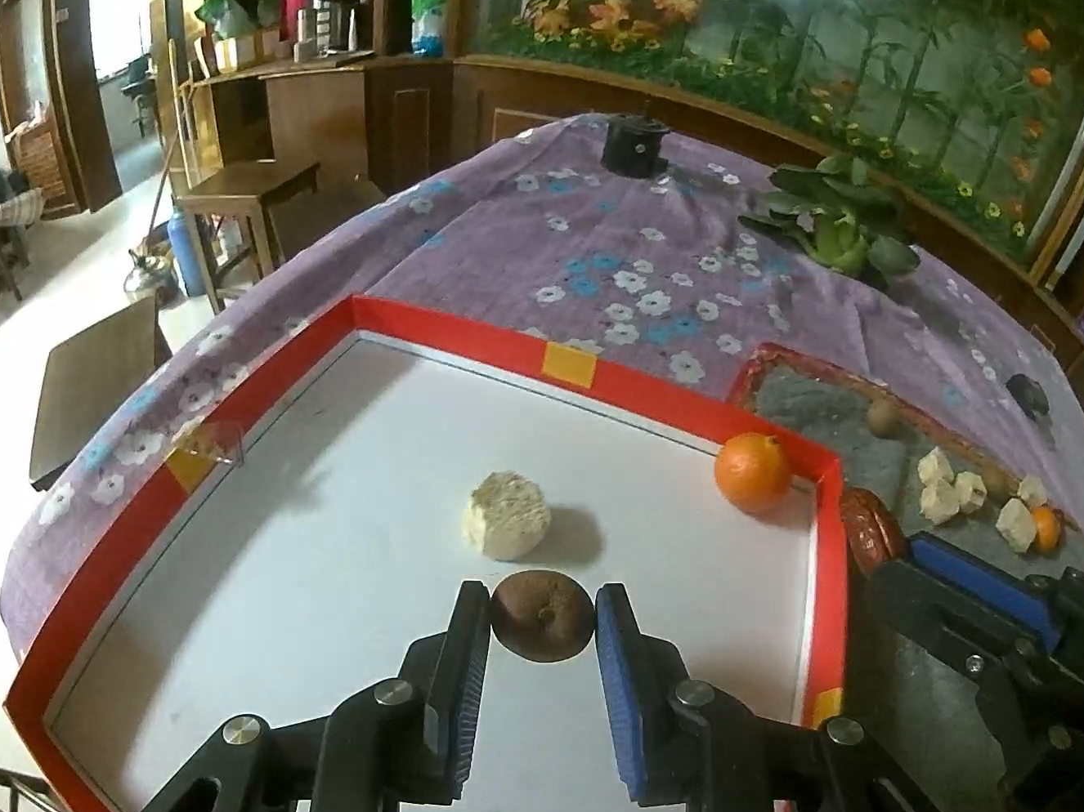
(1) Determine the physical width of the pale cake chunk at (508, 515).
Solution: 0.033 m.
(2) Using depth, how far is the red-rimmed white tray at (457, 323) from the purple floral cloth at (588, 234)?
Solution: 0.187 m.
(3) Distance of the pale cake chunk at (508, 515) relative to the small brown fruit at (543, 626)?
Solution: 0.067 m.
